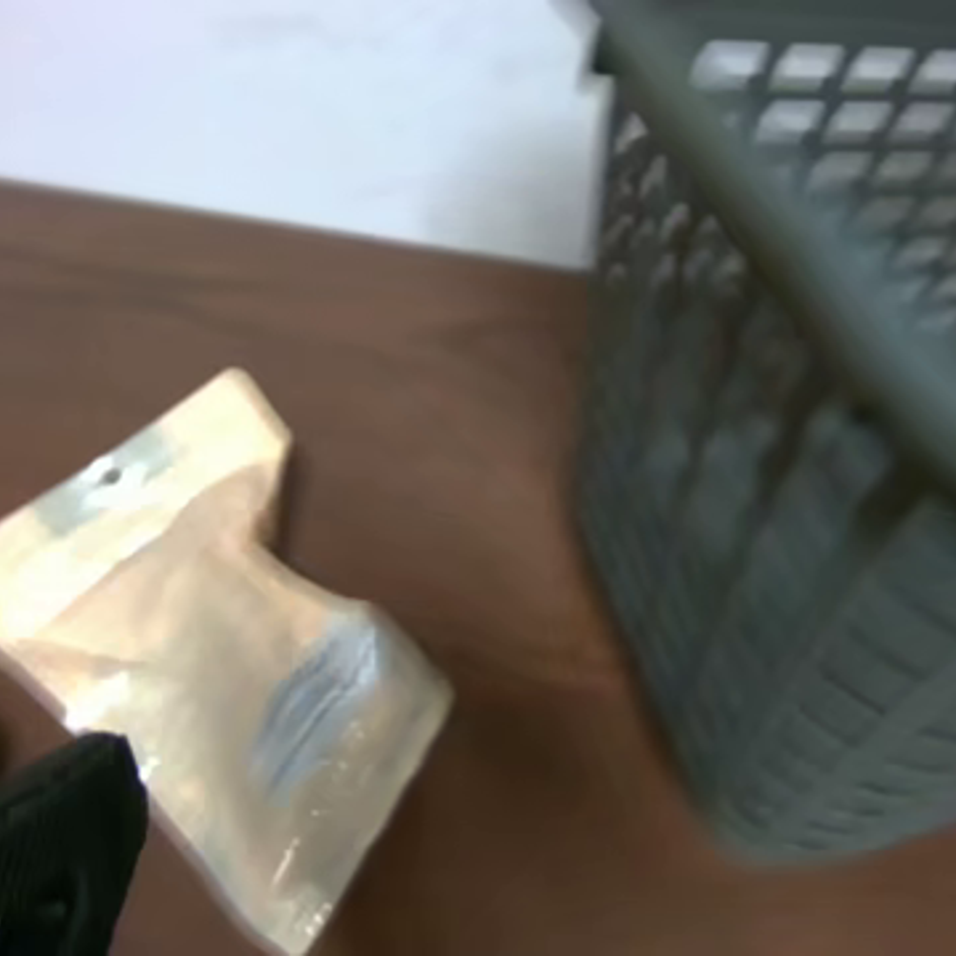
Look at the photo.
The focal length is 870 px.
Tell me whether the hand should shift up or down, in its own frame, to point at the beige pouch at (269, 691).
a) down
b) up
a)
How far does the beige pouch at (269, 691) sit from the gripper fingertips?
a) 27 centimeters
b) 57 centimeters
a)
